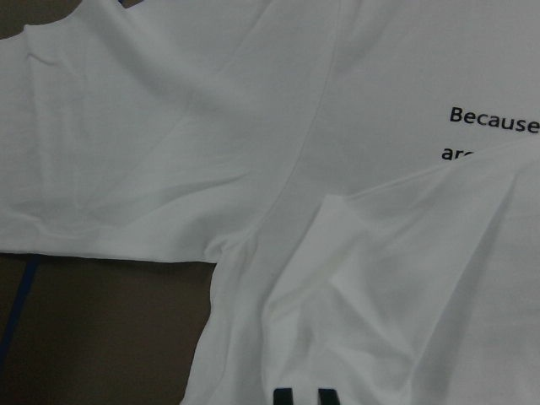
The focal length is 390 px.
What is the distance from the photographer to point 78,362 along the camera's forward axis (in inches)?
9.93

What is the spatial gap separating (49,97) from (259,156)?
18.1 centimetres

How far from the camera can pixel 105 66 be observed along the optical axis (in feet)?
0.96

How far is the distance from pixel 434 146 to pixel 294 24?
12.1 centimetres

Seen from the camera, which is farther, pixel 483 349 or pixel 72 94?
pixel 72 94

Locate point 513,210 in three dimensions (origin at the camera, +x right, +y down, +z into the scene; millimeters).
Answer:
(127, 5, 203)

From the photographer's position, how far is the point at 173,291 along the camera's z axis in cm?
24.5

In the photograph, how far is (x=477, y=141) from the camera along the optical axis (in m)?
0.21

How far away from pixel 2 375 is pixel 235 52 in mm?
273

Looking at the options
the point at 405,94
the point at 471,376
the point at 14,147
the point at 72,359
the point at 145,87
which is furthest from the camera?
the point at 14,147

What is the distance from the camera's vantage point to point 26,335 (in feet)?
0.88

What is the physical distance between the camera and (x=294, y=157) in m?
0.24

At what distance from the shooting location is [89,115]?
0.946ft

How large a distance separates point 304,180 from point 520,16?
0.508 ft

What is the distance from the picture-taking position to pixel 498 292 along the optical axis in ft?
0.65

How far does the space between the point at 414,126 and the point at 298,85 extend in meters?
0.08

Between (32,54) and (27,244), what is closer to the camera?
(27,244)

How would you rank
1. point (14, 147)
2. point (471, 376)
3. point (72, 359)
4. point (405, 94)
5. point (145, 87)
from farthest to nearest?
1. point (14, 147)
2. point (145, 87)
3. point (72, 359)
4. point (405, 94)
5. point (471, 376)

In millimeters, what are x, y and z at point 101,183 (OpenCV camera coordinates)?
(-119, -12, 274)

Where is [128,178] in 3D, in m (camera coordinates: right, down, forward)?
(-0.098, -0.016, 0.269)

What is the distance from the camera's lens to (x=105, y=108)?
0.28 metres

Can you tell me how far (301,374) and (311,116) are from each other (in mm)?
149

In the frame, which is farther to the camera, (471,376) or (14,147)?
(14,147)
